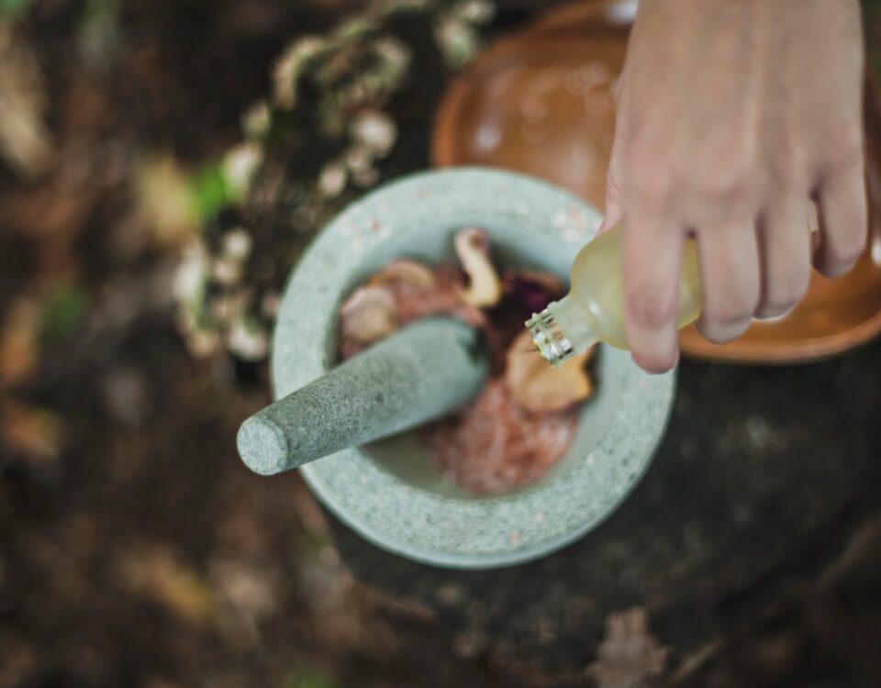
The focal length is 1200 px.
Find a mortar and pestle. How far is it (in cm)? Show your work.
Pixel: (440, 381)
Edges: (360, 201), (521, 560)
Size in the image = sqrt((521 - 360)**2 + (560 - 201)**2) = 393 px
Actual size ~ 14.0 cm
Distance from the camera = focal length * actual size / size in the image = 1200 * 14.0 / 393 = 42.7 cm
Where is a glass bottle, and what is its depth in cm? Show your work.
Pixel: (603, 302)
Edges: (531, 335), (696, 254)
Size in the image = sqrt((696 - 531)**2 + (335 - 254)**2) = 184 px
Actual size ~ 5.5 cm
Distance from the camera = focal length * actual size / size in the image = 1200 * 5.5 / 184 = 35.9 cm
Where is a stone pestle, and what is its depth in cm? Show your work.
Pixel: (370, 396)
Edges: (241, 455), (482, 343)
Size in the image = sqrt((482 - 241)**2 + (455 - 343)**2) = 266 px
Actual size ~ 8.7 cm
Distance from the camera = focal length * actual size / size in the image = 1200 * 8.7 / 266 = 39.2 cm
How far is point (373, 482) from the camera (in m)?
0.418
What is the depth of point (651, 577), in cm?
50.2
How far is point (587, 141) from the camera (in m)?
0.539
